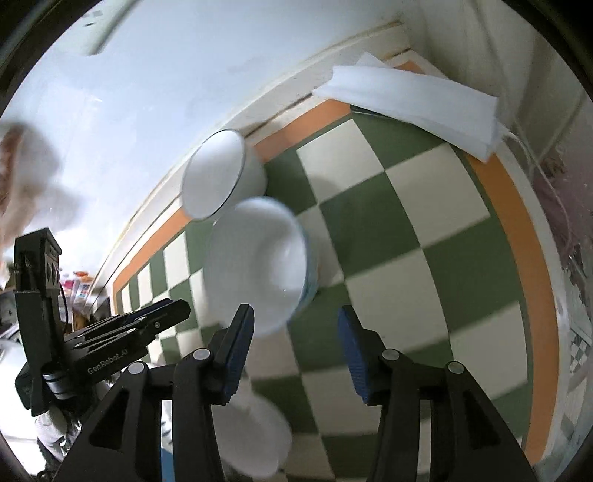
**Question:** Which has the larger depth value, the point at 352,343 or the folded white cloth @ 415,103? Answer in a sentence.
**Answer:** Between the point at 352,343 and the folded white cloth @ 415,103, the more distant from the lens is the folded white cloth @ 415,103.

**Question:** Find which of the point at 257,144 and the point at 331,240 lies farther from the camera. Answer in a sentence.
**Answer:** As for the point at 257,144 and the point at 331,240, the farther away is the point at 257,144.

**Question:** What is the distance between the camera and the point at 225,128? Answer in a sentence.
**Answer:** From the viewpoint of this photo, the point at 225,128 is 11.0 inches away.

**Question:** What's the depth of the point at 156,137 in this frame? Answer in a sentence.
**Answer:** Seen from the camera, the point at 156,137 lies at a depth of 10.2 inches.

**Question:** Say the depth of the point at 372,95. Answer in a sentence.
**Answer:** The distance between the lens and the point at 372,95 is 7.4 inches.

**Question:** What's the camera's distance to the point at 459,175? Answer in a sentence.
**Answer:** Along the camera's viewing axis, the point at 459,175 is 6.2 inches out.

